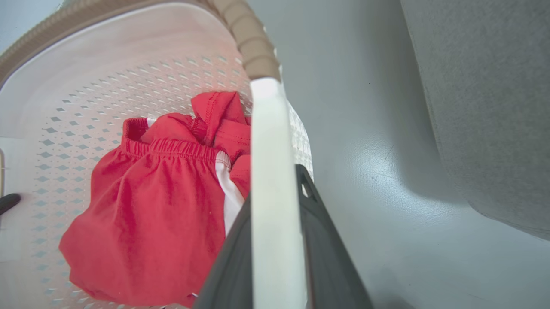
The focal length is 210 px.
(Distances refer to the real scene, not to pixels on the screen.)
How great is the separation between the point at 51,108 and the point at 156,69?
105mm

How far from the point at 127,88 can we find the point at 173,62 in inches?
2.16

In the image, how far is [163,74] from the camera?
142 millimetres

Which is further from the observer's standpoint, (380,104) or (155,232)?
(380,104)

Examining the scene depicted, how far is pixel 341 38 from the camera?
0.21 metres

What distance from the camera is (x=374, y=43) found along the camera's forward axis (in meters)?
0.21

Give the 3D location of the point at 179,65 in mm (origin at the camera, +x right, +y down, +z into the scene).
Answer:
(-63, -57, 138)

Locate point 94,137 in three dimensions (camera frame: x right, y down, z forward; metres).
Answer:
(-0.176, -0.014, 0.200)

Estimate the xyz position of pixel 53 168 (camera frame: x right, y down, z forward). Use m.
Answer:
(-0.199, 0.016, 0.179)

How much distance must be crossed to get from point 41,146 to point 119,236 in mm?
132

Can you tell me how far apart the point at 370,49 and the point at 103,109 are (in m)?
0.26

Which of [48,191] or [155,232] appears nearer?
[155,232]

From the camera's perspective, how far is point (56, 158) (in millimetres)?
180

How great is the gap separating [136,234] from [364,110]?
0.21m

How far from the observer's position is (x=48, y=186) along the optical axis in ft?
0.58

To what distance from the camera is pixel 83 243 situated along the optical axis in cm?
12.9

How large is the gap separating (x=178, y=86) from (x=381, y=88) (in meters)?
0.18

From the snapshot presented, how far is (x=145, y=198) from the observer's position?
0.13 meters

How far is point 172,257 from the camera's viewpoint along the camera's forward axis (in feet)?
0.39

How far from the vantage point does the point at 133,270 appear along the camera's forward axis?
11.9 centimetres
